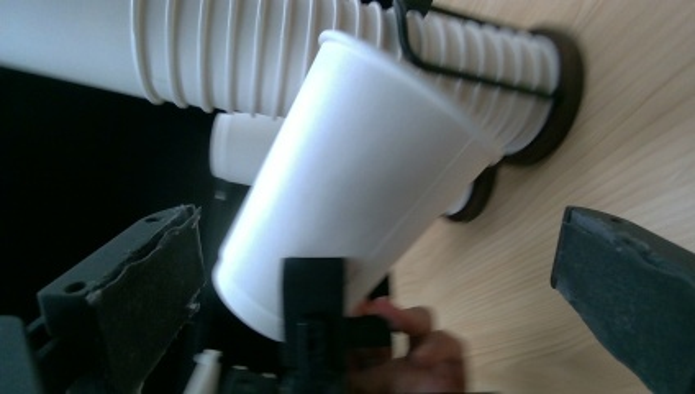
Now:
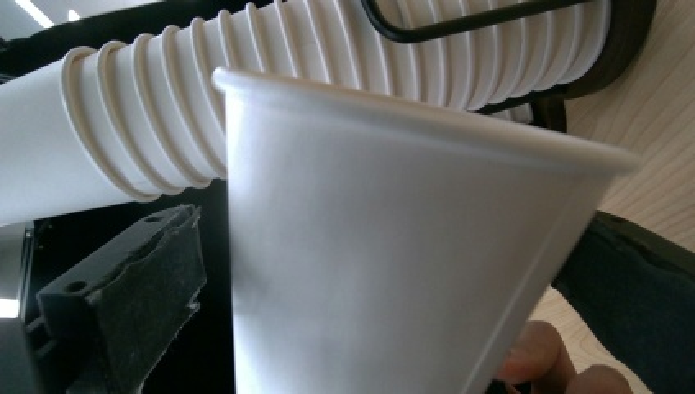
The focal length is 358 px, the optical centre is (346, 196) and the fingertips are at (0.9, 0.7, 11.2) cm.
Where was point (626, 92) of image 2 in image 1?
[541, 173]
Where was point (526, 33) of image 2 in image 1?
[495, 103]
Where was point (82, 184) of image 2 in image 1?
[111, 63]
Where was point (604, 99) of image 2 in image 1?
[527, 175]
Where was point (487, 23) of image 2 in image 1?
[474, 81]
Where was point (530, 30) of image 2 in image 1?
[498, 102]
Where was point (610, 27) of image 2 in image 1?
[545, 124]
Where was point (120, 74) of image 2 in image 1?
out of view
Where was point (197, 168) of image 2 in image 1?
[215, 95]
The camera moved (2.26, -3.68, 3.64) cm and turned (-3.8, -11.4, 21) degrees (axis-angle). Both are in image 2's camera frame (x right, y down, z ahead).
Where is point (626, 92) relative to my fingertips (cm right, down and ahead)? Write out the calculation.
Same point in image 1: (541, 173)
Lens distortion: small
With the camera's turn undone = (541, 173) rotated by (3.8, 11.4, -21) degrees = (618, 51)
Disparity in y = 51 - 92 = -41 px
Pixels from centre = 51 - 196 = -145 px
Depth = (focal length * move down - pixels from centre * move ahead) / disparity = (358 * (-3.68) - (-145) * 3.64) / (-41) = (-1317.44 - (-527.8)) / (-41) = -789.64 / (-41) = 19.3 cm
Right of the camera ≈ 15.3 cm
Down from the camera ≈ -5.7 cm
From the fingertips = (right, down, depth) - fingertips = (15.3, -5.7, 19.3) - (0.9, 0.7, 11.2) = (14.4, -6.4, 8.1) cm
Between the fingers? no
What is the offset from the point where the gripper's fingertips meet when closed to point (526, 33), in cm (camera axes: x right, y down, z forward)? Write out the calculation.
Same point in image 1: (495, 103)
Lens distortion: small
With the camera's turn undone = (495, 103) rotated by (3.8, 11.4, -21) degrees = (535, -1)
Disparity in y = -1 - 33 = -34 px
Pixels from centre = -1 - 196 = -197 px
Depth = (focal length * move down - pixels from centre * move ahead) / disparity = (358 * (-3.68) - (-197) * 3.64) / (-34) = (-1317.44 - (-717.08)) / (-34) = -600.36 / (-34) = 17.7 cm
Right of the camera = (x - centre x) * depth / focal length = (526 - 346) * 17.7 / 358 = 8.9 cm
Down from the camera = (y - centre y) * depth / focal length = (33 - 196) * 17.7 / 358 = -8.1 cm
From the fingertips = (right, down, depth) - fingertips = (8.9, -8.1, 17.7) - (0.9, 0.7, 11.2) = (8.0, -8.8, 6.5) cm
Between the fingers? no
